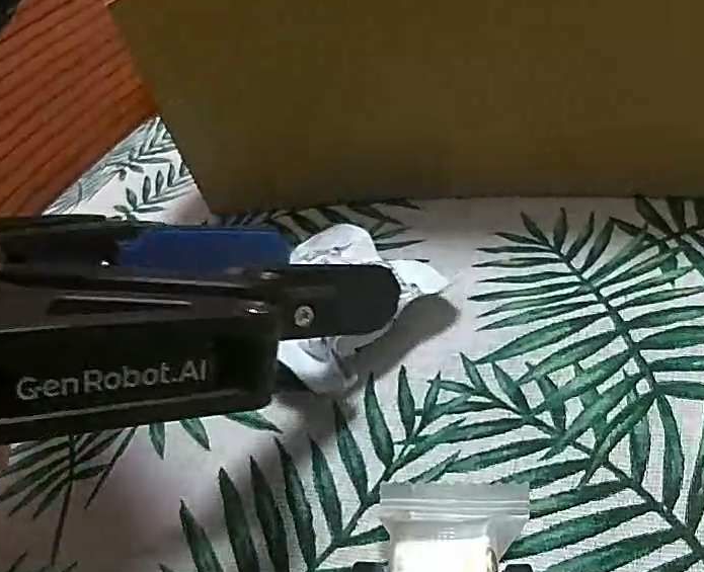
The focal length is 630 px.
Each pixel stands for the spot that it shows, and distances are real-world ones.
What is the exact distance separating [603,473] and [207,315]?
0.10 meters

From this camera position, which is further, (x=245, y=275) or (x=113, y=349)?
(x=245, y=275)

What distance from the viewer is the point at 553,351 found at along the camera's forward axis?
0.544 ft

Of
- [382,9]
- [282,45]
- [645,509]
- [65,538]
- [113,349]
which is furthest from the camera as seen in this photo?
[282,45]

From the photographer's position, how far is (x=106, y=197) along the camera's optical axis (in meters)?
0.41

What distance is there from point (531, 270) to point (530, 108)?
0.192 feet

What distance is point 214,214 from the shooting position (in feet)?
1.03

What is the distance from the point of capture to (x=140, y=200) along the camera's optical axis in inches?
14.89

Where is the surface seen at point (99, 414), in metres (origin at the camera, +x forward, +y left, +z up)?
(0.095, 0.042, -0.019)

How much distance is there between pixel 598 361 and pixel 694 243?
2.56 inches

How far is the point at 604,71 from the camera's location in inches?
7.24

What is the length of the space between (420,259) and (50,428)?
15.2cm

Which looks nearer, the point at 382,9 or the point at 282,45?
the point at 382,9

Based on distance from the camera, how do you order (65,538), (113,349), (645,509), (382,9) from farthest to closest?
(382,9) → (65,538) → (645,509) → (113,349)

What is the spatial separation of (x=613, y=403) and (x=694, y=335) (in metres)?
0.03

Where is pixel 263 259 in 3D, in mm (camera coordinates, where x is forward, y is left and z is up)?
(214, 30, 10)

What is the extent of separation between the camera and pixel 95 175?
47.4cm

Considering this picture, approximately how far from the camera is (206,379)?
0.344 feet

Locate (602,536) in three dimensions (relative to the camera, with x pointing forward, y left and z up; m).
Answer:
(0.119, -0.054, -0.053)

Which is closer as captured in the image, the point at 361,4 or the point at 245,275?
the point at 245,275

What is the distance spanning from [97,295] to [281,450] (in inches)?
3.29

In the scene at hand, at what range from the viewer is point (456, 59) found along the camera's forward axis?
0.668 ft

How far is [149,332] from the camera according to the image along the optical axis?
98mm
